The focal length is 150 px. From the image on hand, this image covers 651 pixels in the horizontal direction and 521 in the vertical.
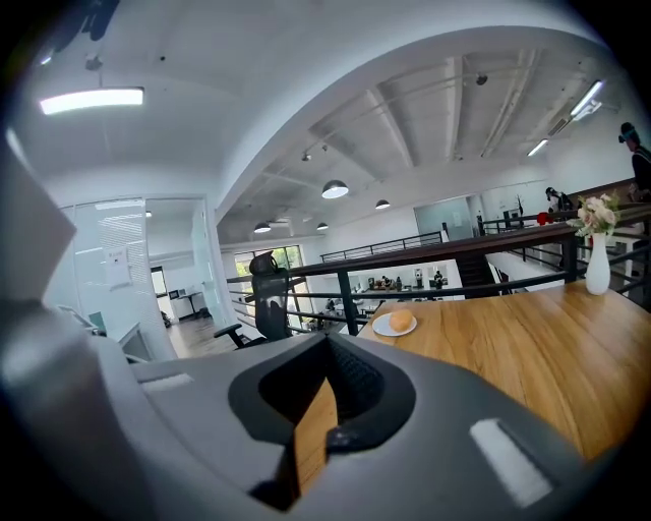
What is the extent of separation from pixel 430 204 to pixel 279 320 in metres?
6.155

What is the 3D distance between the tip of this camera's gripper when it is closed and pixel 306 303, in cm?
716.5

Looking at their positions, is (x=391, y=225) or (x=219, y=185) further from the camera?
(x=391, y=225)

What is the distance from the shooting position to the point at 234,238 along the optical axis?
201.65 inches

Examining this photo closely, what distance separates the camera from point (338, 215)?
6.936 m

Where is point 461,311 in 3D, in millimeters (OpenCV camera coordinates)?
(458, 174, 418)

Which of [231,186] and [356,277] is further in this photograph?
[356,277]

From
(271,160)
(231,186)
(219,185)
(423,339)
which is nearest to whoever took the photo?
(423,339)

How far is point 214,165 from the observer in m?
2.040

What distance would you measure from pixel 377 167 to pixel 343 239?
3.449 metres

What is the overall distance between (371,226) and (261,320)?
6.042 meters

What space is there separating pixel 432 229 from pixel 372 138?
385.6 centimetres

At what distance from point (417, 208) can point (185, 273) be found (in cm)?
829.7

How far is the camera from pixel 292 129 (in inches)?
40.31

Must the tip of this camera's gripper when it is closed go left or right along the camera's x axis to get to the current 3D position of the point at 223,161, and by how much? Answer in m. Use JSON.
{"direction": "left", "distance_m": 1.682}

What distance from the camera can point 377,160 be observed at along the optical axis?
4228mm

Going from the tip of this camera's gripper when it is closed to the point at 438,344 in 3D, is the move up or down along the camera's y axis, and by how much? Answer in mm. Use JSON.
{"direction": "down", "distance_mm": 168}

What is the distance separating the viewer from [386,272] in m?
6.156

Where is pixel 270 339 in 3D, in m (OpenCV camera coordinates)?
(-0.453, 0.608, 1.085)

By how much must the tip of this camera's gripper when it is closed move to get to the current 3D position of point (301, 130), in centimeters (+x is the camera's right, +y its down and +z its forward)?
(-21.6, -115.2, 95.0)

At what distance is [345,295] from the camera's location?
987 mm

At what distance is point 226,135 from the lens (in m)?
1.799

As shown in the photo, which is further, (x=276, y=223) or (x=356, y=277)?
(x=356, y=277)

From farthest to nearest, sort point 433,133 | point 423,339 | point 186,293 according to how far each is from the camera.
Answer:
point 186,293 → point 433,133 → point 423,339

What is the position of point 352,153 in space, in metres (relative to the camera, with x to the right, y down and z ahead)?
(0.677, -3.018, 3.747)

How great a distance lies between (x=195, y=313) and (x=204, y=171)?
13.964ft

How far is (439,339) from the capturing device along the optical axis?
1.131 feet
